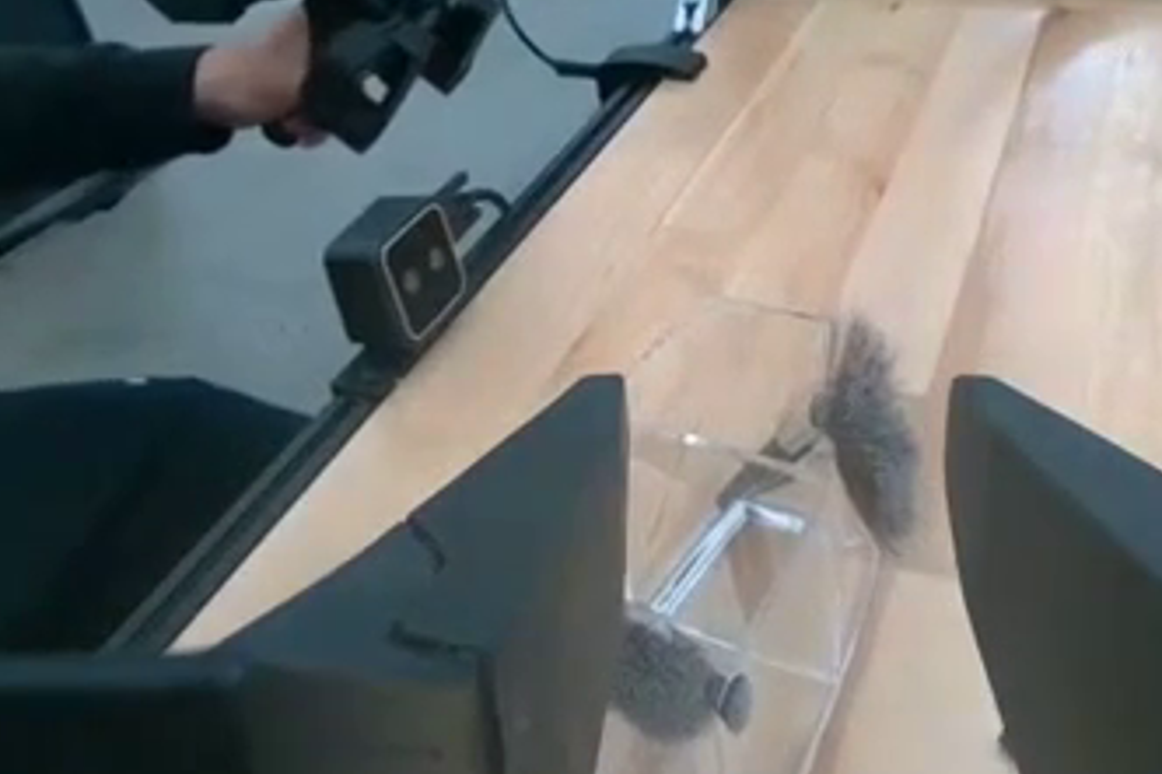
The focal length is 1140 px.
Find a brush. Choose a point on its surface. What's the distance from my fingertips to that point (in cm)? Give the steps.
Where the fingertips would meet: at (801, 426), depth ≈ 10.9 cm
Brush: at (673, 691), depth ≈ 19.0 cm
Ahead = object depth − fingertip depth = 19.0 − 10.9 = 8.1 cm
Right of the fingertips ≈ -1.3 cm
Down from the fingertips ≈ 5.9 cm
Straight-line distance = √(ahead² + right² + down²) = √(8.1² + (-1.3)² + 5.9²) = 10.1 cm
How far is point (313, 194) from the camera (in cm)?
229.0
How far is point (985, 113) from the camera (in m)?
0.575
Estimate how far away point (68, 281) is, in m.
2.092
